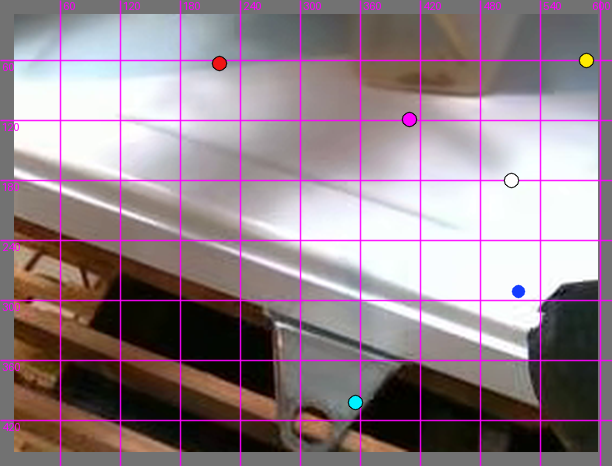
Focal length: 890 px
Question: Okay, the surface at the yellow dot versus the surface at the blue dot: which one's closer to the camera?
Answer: surface at the blue dot

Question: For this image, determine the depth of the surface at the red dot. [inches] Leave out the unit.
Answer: 11.2

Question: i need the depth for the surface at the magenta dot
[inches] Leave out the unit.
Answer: 11.0

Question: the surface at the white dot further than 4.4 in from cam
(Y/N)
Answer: Y.

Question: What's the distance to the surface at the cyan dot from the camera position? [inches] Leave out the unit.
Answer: 9.9

